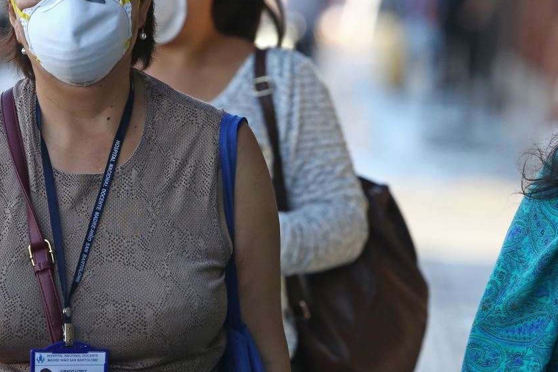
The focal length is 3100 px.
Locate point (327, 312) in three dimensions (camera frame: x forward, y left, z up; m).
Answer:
(7.28, -0.11, -0.30)

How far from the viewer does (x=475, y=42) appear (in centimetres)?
4333

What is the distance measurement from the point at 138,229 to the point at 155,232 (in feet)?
0.10

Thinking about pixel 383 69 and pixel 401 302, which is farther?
pixel 383 69

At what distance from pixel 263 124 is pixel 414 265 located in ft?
2.15

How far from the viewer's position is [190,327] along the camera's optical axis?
5051mm

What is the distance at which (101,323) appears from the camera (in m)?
4.96

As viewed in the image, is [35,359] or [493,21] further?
[493,21]

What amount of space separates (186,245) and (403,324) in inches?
90.6

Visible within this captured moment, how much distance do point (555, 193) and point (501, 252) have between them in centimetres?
29

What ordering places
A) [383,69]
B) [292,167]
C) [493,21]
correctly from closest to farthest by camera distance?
[292,167] → [493,21] → [383,69]

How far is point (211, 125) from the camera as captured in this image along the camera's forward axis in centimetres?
535

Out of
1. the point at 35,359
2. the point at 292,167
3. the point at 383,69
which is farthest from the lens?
the point at 383,69

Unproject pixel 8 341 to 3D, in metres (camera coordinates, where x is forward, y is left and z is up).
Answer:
(4.95, 0.43, -0.25)

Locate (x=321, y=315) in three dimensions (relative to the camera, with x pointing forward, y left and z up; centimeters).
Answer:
(728, -10, -30)

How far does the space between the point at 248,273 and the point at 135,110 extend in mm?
340

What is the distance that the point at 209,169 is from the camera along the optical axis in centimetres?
523

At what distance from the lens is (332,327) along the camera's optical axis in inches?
285

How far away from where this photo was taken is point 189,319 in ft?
16.5

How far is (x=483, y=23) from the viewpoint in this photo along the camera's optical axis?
42147 millimetres

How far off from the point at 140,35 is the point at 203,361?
2.33 feet

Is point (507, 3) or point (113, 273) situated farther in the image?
point (507, 3)

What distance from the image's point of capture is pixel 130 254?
5.02 m
